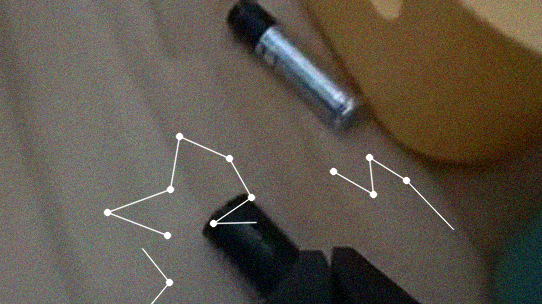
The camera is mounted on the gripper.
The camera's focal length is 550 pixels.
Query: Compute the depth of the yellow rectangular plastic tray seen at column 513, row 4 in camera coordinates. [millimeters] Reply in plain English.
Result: The depth is 169 mm.
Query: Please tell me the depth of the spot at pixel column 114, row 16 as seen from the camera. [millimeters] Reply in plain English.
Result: Close to 152 mm.
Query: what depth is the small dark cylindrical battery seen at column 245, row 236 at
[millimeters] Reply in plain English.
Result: 122 mm.
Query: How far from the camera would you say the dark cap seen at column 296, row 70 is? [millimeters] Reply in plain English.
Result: The depth is 146 mm.
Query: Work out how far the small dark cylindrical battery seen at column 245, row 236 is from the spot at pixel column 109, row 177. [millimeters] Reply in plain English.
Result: Around 37 mm.
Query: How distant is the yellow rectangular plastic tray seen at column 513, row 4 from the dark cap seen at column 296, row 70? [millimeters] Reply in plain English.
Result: It comes to 74 mm.
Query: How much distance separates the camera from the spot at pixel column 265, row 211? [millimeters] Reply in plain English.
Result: Roughly 133 mm.
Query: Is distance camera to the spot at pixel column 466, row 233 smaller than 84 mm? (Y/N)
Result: N
